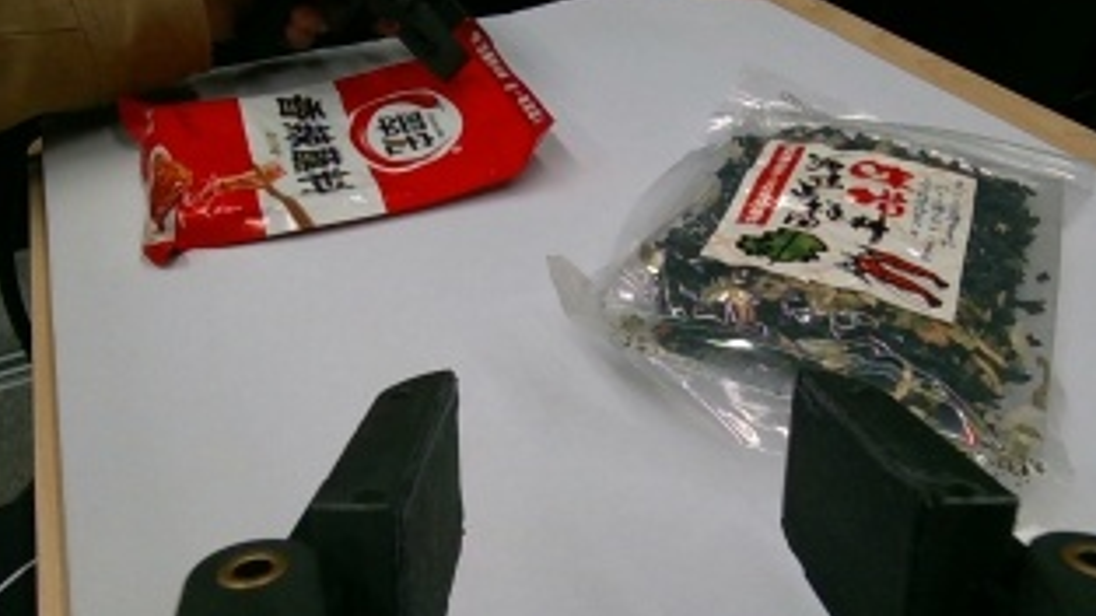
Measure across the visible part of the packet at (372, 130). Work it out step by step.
True span ~ 20.4 cm
Edges: (146, 183), (528, 94)
Span in pixels = sqrt((528 - 146)**2 + (183 - 94)**2) = 392 px
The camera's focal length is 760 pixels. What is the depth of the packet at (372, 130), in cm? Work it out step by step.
Distance from the camera = focal length * true span / span in pixels = 760 * 20.4 / 392 = 39.6 cm
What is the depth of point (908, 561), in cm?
7.2
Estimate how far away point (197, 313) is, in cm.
33.4
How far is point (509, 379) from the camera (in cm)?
30.2
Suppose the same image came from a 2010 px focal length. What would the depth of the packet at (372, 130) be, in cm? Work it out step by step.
Distance from the camera = focal length * true span / span in pixels = 2010 * 20.4 / 392 = 104.6 cm
